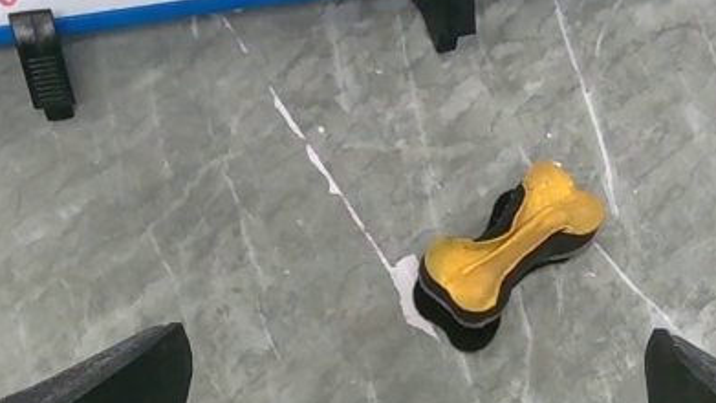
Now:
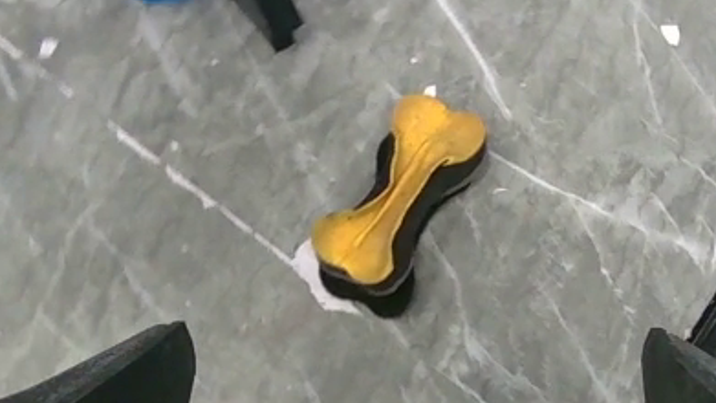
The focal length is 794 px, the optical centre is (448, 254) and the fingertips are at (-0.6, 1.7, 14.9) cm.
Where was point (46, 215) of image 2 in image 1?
[187, 146]
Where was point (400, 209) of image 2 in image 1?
[514, 255]
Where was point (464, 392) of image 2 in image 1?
out of view
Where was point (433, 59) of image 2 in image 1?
[565, 141]
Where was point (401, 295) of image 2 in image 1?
[485, 334]
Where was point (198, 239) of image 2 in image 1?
[315, 218]
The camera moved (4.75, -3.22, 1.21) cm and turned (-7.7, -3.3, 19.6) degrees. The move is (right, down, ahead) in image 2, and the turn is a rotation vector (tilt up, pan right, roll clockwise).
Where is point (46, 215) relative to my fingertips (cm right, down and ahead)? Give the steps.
In image 1: (187, 146)
Lens distortion: small
With the camera's turn undone = (187, 146) rotated by (7.7, 3.3, -19.6) degrees = (192, 127)
Disparity in x = 192 - 46 = 146 px
Pixels from centre = 192 - 448 = -256 px
Depth = (focal length * move right - pixels from centre * move ahead) / disparity = (794 * 4.75 - (-256) * 1.21) / 146 = (3771.5 - (-309.76)) / 146 = 4081.26 / 146 = 28.0 cm
Right of the camera = (x - centre x) * depth / focal length = (46 - 448) * 28.0 / 794 = -14.2 cm
Down from the camera = (y - centre y) * depth / focal length = (215 - 254) * 28.0 / 794 = -1.4 cm
Offset = (right, down, depth) - fingertips = (-14.2, -1.4, 28.0) - (-0.6, 1.7, 14.9) = (-13.6, -3.1, 13.1) cm
Between the fingers? no
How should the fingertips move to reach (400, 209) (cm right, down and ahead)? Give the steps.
In image 1: (514, 255)
Lens distortion: small
With the camera's turn undone = (514, 255) rotated by (7.7, 3.3, -19.6) degrees = (539, 119)
Disparity in x = 539 - 400 = 139 px
Pixels from centre = 539 - 448 = 91 px
Depth = (focal length * move right - pixels from centre * move ahead) / disparity = (794 * 4.75 - 91 * 1.21) / 139 = (3771.5 - 110.11) / 139 = 3661.39 / 139 = 26.3 cm
Right of the camera = (x - centre x) * depth / focal length = (400 - 448) * 26.3 / 794 = -1.6 cm
Down from the camera = (y - centre y) * depth / focal length = (209 - 254) * 26.3 / 794 = -1.5 cm
Offset = (right, down, depth) - fingertips = (-1.6, -1.5, 26.3) - (-0.6, 1.7, 14.9) = (-1.0, -3.2, 11.4) cm
Between the fingers? no
